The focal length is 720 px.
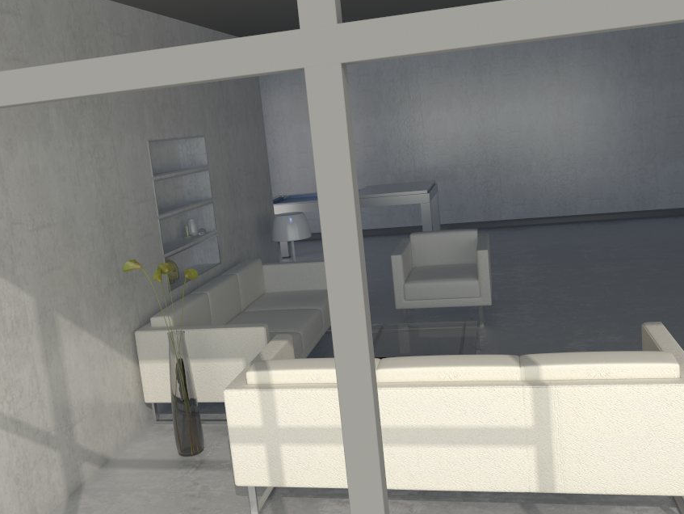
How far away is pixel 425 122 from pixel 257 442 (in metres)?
7.61

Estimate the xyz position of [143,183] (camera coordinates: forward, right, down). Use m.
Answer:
(4.39, -1.23, -0.45)

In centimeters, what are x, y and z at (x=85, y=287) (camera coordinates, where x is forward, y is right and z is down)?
(372, -134, 16)

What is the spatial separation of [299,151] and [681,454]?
8.30m

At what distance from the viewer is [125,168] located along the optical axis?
4.18 metres

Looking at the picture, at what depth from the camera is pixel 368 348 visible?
98 centimetres

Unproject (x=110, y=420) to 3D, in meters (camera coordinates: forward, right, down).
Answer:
(3.89, -1.26, 0.89)

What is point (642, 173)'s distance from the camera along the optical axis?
9572 millimetres

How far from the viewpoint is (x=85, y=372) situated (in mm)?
3678

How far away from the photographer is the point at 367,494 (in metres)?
1.03

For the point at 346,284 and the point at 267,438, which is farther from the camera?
the point at 267,438

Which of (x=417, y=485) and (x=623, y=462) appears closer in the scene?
(x=623, y=462)

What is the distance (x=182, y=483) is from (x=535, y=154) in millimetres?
7577

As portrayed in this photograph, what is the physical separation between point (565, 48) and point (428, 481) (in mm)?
7914

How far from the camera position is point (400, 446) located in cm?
292

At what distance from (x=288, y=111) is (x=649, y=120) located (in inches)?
193

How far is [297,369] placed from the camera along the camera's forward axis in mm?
3023

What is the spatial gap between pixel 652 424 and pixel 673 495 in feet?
0.93

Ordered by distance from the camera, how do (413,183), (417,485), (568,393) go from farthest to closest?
(413,183)
(417,485)
(568,393)

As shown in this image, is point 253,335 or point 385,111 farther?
point 385,111

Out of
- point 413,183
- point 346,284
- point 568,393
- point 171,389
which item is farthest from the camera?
point 413,183

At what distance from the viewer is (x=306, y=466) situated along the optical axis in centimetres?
303

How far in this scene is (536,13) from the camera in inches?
33.7
